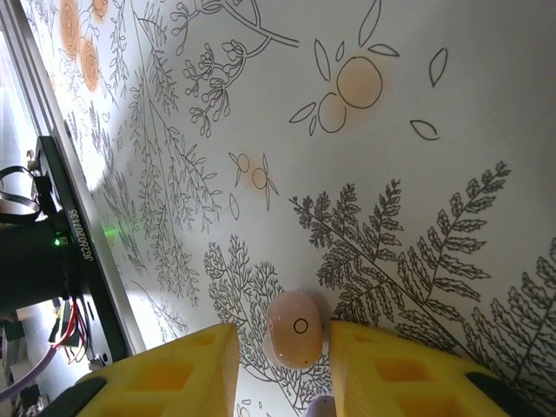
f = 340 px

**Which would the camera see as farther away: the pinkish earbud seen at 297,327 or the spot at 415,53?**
The pinkish earbud seen at 297,327

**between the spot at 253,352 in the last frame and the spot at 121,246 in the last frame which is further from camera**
The spot at 121,246 in the last frame

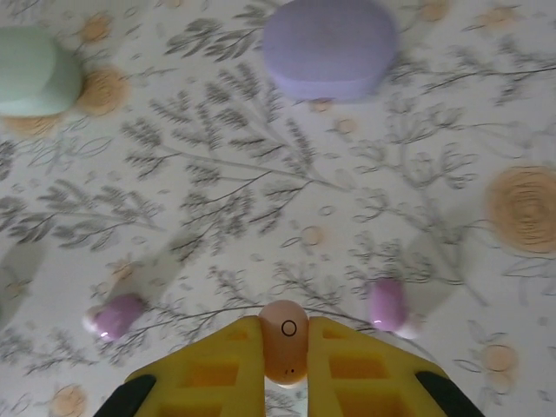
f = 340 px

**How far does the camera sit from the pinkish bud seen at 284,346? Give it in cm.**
Roughly 8.4 cm

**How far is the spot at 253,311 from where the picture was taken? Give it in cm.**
Roughly 15.8 cm

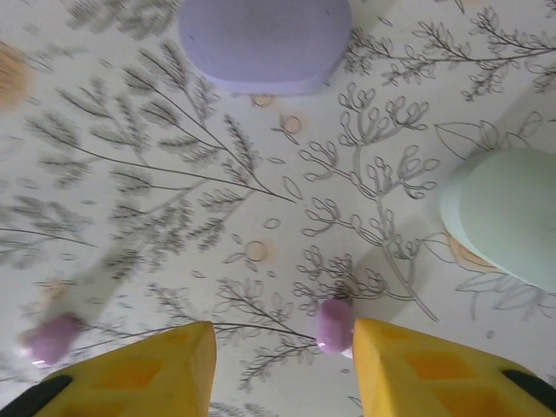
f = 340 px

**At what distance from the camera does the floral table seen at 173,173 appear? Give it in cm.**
Roughly 14.5 cm

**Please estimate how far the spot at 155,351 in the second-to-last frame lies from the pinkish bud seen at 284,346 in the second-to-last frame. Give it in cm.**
Roughly 10.5 cm

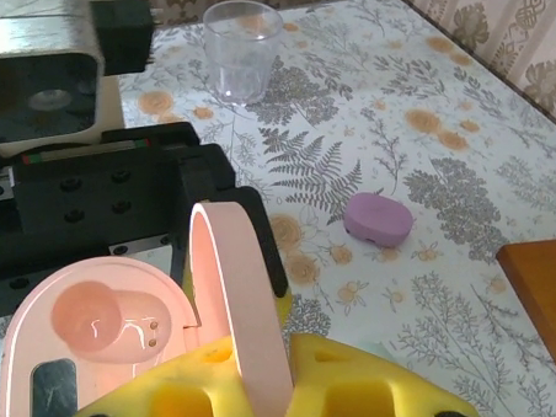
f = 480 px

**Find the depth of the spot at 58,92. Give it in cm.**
Roughly 10.7 cm

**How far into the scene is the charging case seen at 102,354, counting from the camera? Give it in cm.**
Roughly 10.4 cm

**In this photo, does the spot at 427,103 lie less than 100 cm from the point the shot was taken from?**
Yes

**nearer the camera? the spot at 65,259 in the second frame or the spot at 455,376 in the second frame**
The spot at 455,376 in the second frame

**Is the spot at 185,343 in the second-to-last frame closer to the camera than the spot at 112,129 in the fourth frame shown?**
Yes

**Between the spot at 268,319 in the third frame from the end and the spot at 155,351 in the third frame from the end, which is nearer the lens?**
The spot at 268,319 in the third frame from the end

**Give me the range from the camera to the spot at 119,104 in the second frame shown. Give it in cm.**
Roughly 18.2 cm

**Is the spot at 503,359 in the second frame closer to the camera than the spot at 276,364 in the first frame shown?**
No

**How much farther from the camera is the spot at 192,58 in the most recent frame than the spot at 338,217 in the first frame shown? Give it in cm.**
49.7 cm

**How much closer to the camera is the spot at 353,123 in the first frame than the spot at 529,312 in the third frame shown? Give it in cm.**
5.5 cm

